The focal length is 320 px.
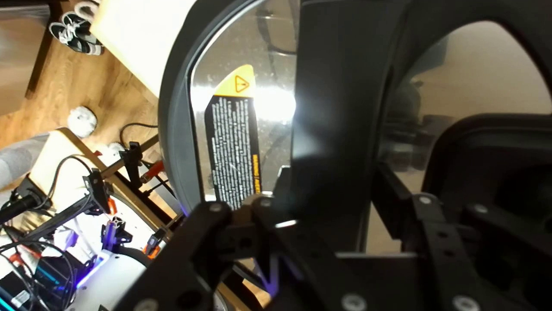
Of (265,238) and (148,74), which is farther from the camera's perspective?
(148,74)

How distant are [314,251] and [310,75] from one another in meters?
0.07

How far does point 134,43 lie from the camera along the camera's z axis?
1.671ft

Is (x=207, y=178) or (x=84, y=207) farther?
(x=84, y=207)

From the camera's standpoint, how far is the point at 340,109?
13.2cm

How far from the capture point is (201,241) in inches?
3.93

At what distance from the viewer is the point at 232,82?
17.7cm

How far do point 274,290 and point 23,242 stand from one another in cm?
91.5

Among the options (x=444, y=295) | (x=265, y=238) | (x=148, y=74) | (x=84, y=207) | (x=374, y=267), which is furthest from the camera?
(x=84, y=207)

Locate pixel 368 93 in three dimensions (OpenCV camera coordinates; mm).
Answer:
(37, -25, 128)

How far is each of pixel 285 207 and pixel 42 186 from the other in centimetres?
79.4

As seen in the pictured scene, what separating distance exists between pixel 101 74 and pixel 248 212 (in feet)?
5.80

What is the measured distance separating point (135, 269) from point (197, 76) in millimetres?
598

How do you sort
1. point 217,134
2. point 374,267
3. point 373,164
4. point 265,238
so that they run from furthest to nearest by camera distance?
point 217,134 → point 373,164 → point 265,238 → point 374,267

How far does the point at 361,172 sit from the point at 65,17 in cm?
174.7

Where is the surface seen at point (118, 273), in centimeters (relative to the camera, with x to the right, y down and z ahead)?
(-31.8, 23.4, 63.2)

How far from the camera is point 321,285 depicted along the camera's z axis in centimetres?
7.5

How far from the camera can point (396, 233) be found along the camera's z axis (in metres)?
0.14

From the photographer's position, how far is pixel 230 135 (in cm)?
18.8

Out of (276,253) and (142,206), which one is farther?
(142,206)

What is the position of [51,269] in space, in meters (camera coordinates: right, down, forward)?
(-0.552, 0.276, 0.771)

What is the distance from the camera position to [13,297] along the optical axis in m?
0.82

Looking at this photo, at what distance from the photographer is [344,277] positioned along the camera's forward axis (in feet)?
0.25
